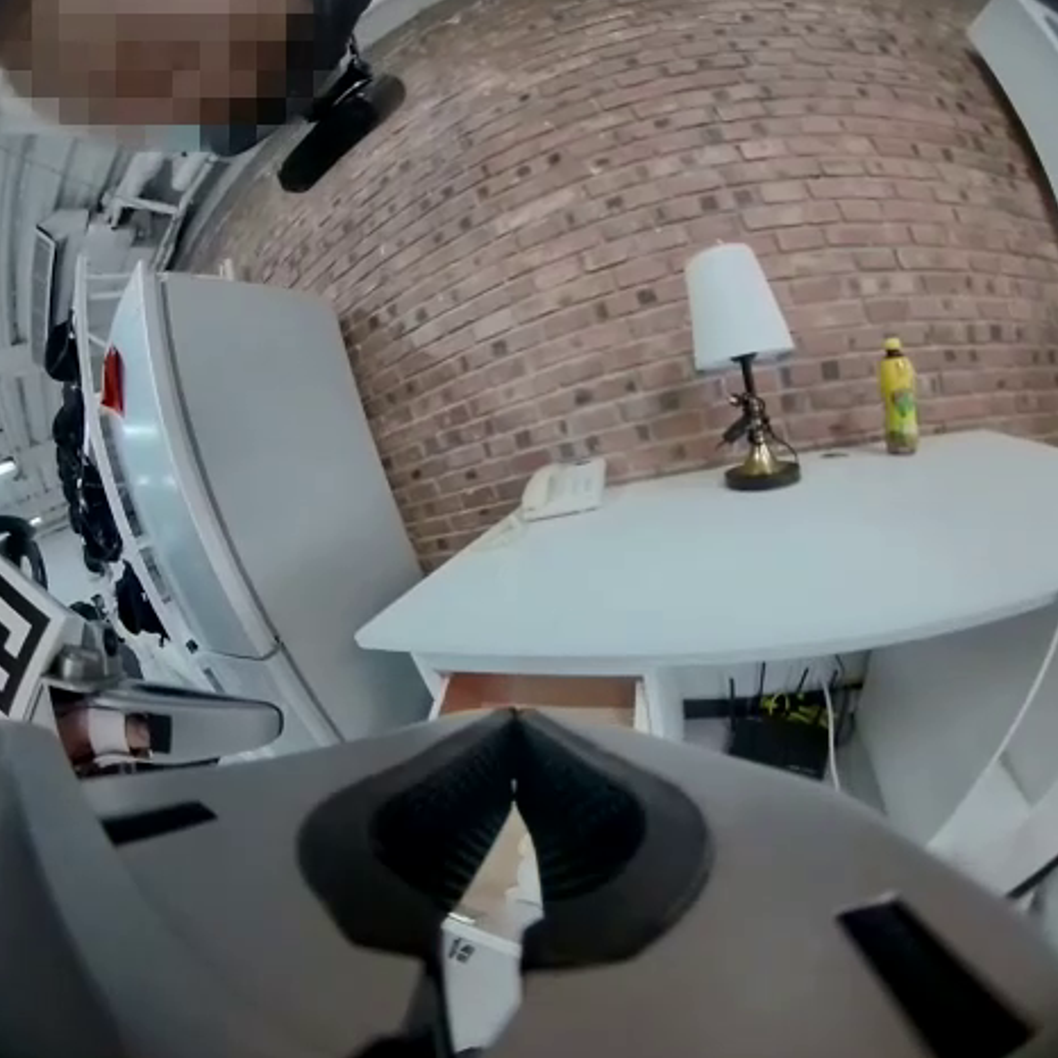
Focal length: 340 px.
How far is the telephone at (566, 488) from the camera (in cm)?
70.8
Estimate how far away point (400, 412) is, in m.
0.942
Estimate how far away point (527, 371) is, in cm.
78.3
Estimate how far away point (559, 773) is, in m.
0.082
